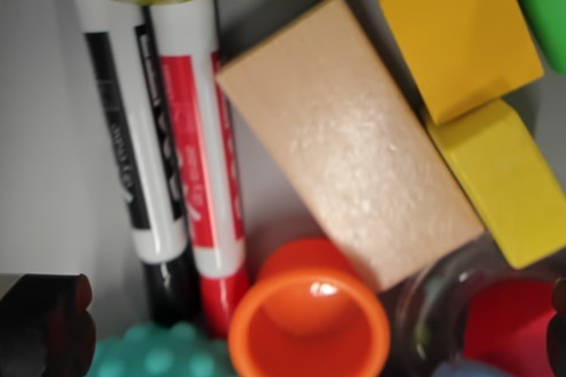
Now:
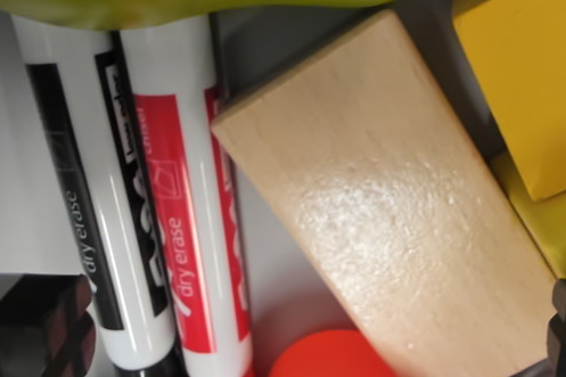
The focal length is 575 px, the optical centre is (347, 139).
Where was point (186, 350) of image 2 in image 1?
[196, 247]
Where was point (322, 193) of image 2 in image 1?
[294, 125]
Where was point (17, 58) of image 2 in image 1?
[77, 28]
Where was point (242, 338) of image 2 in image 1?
[237, 239]
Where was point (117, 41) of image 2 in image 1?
[149, 18]
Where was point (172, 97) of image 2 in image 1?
[188, 57]
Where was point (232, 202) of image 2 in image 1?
[230, 137]
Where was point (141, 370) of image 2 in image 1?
[162, 264]
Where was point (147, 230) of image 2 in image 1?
[168, 157]
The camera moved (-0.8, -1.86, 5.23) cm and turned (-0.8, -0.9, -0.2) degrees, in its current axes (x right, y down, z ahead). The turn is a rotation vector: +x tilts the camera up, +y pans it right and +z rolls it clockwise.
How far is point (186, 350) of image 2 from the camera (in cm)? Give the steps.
Match in image 1: (196, 247)
Lens distortion: small
Without the rotation = (196, 247) rotated by (0.8, 0.9, 0.2) degrees = (206, 238)
Disparity in y = 238 - 350 = -112 px
Pixels from centre = 238 - 139 = 99 px
Depth = (focal length * move down - pixels from centre * move ahead) / disparity = (575 * (-1.86) - 99 * 5.23) / (-112) = (-1069.5 - 517.77) / (-112) = -1587.27 / (-112) = 14.2 cm
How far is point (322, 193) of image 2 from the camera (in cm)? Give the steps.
Match in image 1: (294, 125)
Lens distortion: small
Without the rotation = (294, 125) rotated by (0.8, 0.9, 0.2) degrees = (303, 117)
Disparity in y = 117 - 193 = -76 px
Pixels from centre = 117 - 139 = -22 px
Depth = (focal length * move down - pixels from centre * move ahead) / disparity = (575 * (-1.86) - (-22) * 5.23) / (-76) = (-1069.5 - (-115.06)) / (-76) = -954.44 / (-76) = 12.6 cm
